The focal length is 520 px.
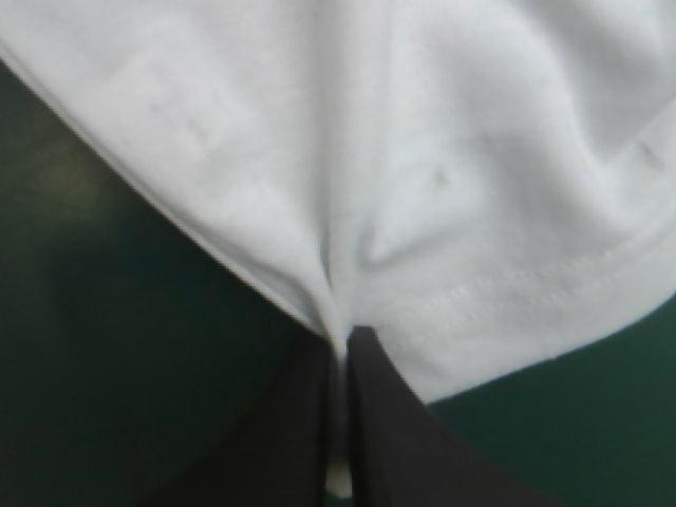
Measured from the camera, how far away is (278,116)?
0.346 feet

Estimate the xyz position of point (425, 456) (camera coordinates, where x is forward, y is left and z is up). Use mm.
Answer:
(69, -12, -30)

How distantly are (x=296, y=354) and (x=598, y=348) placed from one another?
0.076 metres

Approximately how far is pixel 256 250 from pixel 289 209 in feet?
0.036

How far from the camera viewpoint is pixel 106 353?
11.5 centimetres

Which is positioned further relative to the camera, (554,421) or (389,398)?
(554,421)

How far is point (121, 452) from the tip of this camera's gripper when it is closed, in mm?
55

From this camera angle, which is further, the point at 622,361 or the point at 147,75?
the point at 622,361

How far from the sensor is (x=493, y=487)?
0.061m

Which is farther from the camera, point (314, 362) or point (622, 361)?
point (622, 361)

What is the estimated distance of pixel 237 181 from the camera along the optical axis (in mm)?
104

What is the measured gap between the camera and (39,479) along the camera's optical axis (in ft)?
0.407

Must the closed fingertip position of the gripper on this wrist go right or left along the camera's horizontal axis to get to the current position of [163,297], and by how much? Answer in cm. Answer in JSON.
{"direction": "left", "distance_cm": 3.8}

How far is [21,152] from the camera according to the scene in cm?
10.0

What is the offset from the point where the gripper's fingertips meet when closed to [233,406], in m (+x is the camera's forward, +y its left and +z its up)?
(0.002, 0.025, -0.010)

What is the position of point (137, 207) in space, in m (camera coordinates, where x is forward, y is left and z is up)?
(0.105, 0.039, 0.004)

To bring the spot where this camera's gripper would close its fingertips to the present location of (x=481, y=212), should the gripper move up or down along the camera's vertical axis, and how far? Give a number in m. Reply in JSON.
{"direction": "up", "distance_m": 0.035}

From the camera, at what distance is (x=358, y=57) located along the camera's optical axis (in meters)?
0.101

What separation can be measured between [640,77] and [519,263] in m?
0.046

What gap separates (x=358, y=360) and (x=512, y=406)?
56 millimetres

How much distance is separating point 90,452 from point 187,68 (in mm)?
91

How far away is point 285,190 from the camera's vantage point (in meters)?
0.108

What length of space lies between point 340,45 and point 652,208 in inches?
3.07

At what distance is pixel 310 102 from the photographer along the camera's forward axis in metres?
0.105

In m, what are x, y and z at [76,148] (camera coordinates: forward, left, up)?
(0.100, 0.049, 0.015)
